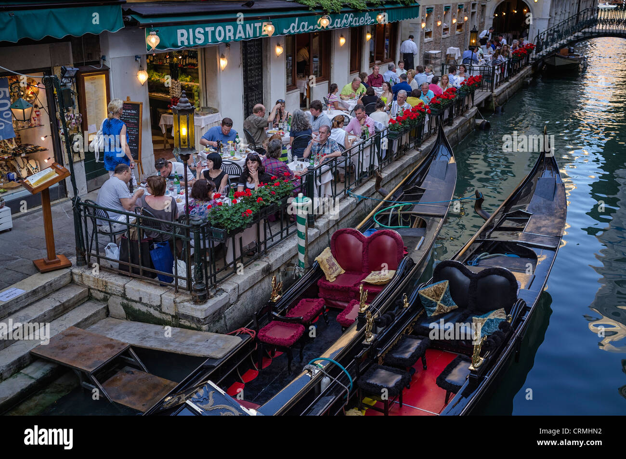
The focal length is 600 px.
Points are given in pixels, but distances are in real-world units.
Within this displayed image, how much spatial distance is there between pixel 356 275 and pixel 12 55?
15.9 ft

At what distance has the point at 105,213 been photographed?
6.35 meters

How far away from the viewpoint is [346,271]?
6.83m

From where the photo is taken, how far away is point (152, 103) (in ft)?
37.4

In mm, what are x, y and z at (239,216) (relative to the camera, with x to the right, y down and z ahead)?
(-730, -128, 5898)

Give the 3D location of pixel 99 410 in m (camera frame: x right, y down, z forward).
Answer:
(-1.86, 1.57, 5.19)

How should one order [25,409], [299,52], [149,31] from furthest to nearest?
1. [299,52]
2. [149,31]
3. [25,409]

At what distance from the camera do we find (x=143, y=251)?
607 cm

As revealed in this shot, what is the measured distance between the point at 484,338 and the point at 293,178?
322 cm

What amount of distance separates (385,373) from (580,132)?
1449 centimetres

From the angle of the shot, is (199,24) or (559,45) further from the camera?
(559,45)

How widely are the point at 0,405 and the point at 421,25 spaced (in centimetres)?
1903

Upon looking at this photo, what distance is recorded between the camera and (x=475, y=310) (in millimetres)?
6098

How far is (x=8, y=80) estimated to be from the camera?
7.27 meters

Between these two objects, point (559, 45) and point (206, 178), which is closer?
point (206, 178)

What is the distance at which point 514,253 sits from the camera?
7793mm

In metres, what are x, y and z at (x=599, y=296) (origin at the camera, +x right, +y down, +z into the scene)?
(3.93, 0.92, 8.18)

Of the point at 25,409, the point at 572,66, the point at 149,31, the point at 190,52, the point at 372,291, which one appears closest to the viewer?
the point at 25,409

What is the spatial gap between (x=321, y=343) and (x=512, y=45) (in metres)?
24.8

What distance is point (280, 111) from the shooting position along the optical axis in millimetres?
10398

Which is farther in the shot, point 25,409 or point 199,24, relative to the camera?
point 199,24

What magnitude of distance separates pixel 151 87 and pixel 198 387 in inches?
327

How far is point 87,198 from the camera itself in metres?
8.28
